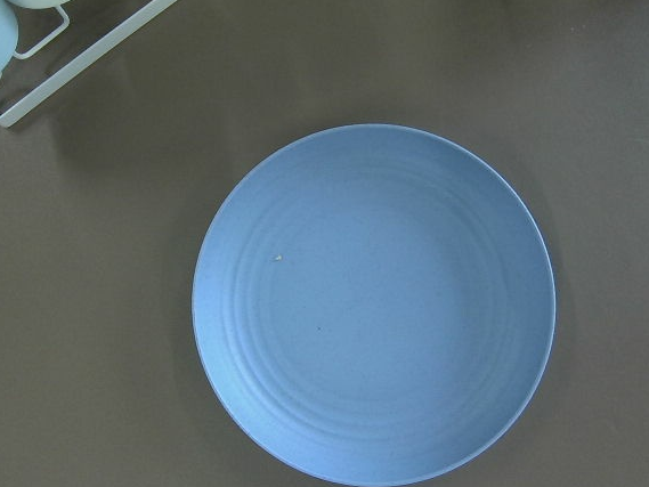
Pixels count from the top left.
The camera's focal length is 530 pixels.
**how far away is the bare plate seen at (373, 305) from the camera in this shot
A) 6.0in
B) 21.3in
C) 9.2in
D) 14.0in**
D)

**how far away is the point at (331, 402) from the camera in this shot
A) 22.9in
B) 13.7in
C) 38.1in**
B)

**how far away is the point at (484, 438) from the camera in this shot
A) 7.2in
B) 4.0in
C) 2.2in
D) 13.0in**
D)

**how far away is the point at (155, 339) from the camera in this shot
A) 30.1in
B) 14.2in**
B)

